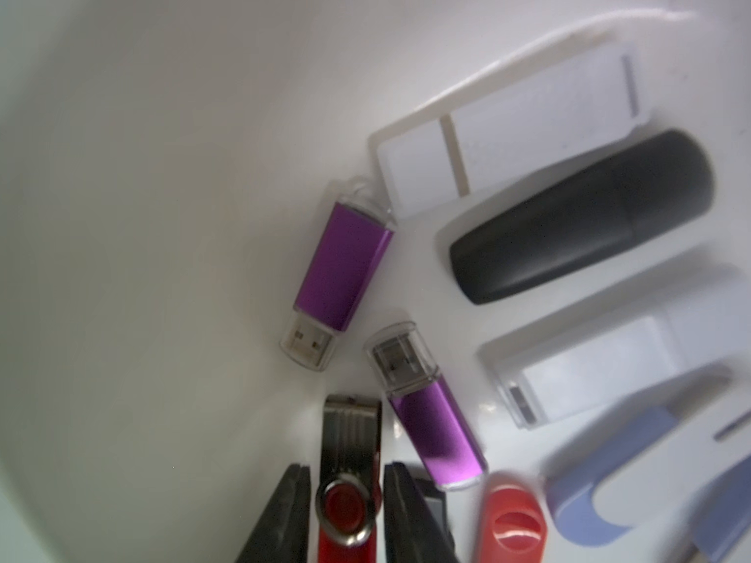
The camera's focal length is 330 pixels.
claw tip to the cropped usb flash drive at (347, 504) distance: 0.009 m
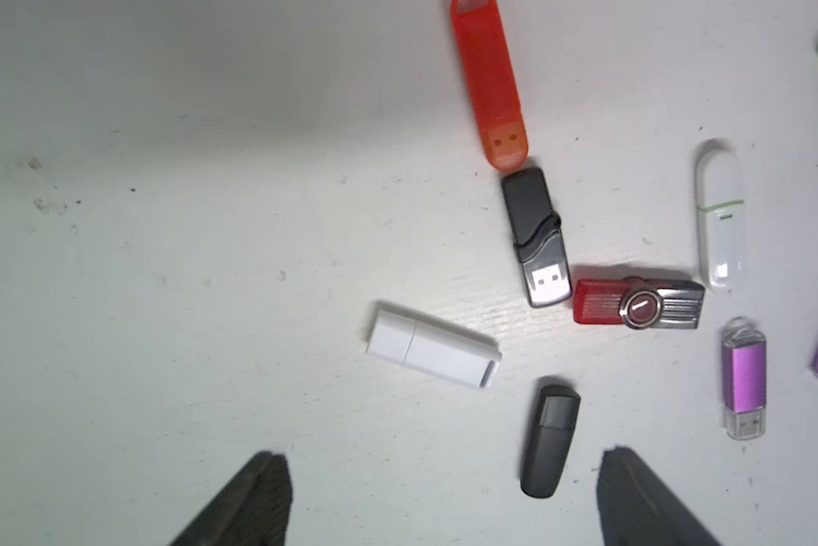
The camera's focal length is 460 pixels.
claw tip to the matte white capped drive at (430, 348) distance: 0.096 m
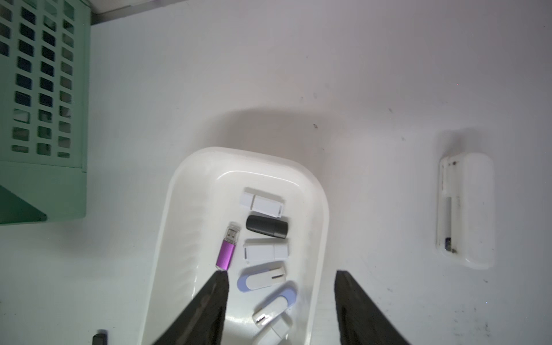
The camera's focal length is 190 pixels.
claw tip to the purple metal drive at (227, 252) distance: 0.164 m
